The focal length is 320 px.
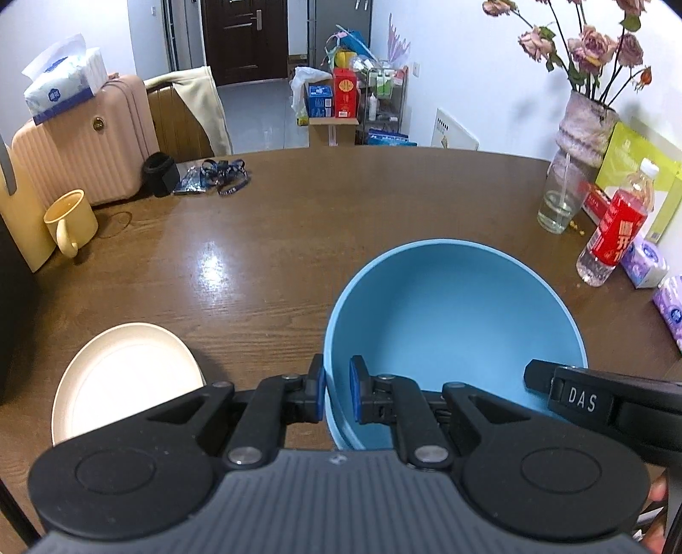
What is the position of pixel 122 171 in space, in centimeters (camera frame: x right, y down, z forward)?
(-40.3, -20.7, 46.0)

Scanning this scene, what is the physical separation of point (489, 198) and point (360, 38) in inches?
91.87

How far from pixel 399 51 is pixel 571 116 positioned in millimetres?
1729

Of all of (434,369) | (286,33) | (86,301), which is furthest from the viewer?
(286,33)

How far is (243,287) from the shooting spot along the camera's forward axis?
1.259 feet

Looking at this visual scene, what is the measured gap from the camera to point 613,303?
14.86 inches

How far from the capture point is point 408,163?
60.7 cm

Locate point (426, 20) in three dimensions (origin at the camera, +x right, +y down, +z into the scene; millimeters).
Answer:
(475, -1451, 1257)

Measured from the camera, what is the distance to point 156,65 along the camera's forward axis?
2145 mm

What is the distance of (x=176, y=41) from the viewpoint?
8.719ft

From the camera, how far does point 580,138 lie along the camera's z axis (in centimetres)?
48.9

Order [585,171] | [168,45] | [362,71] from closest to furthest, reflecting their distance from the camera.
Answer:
1. [585,171]
2. [362,71]
3. [168,45]

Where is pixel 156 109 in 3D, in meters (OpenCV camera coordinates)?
(-0.466, -0.442, 0.617)

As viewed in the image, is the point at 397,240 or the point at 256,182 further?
the point at 256,182

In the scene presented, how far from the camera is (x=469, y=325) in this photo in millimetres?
205

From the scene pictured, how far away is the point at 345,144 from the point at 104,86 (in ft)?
5.649

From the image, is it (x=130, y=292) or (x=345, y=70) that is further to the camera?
(x=345, y=70)

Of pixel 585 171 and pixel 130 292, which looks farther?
pixel 585 171

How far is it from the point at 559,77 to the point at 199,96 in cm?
96.5

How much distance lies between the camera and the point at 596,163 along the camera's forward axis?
0.502 metres

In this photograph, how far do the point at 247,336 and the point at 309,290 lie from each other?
9.3 cm

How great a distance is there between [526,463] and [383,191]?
1.716 ft

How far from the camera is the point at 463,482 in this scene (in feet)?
0.161
